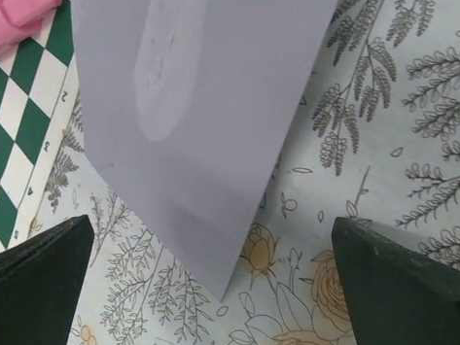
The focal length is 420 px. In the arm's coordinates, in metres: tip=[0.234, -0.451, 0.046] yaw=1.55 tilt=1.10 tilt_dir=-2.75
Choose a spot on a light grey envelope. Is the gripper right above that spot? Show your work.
Light grey envelope: at (202, 9)
Spot straight below the gripper: (253, 223)
Error right in the image ~ -0.002 m
Error up in the image ~ 0.081 m
Image right, in the arm's axes = (cos(yaw), sin(yaw)) = (cos(1.55), sin(1.55)) = (0.021, 1.000)
Image up, in the arm's axes = (-sin(yaw), cos(yaw)) = (-1.000, 0.021)
Move = error right * image right + error up * image up = -0.002 * (0.021, 1.000) + 0.081 * (-1.000, 0.021) = (-0.081, 0.000) m
Goal = tip + move = (0.234, -0.451) + (-0.081, 0.000) = (0.153, -0.451) m
Length of the move = sqrt((-0.081)**2 + 0.000**2) = 0.081 m
Lined up (within 0.02 m)? 0.081 >= 0.02, so no
